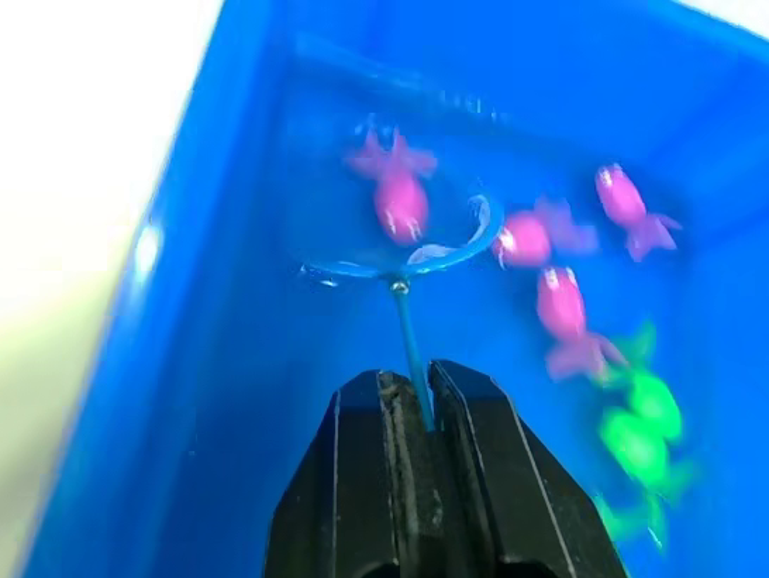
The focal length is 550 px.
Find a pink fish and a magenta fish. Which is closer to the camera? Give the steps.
Pink fish: at (620, 196), depth ≈ 20.6 cm
Magenta fish: at (582, 351), depth ≈ 18.5 cm
Compare the depths: 18.5 < 20.6
Closer to the camera: magenta fish
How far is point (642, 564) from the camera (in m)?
0.18
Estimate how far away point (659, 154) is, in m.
0.21
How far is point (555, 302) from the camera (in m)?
0.18
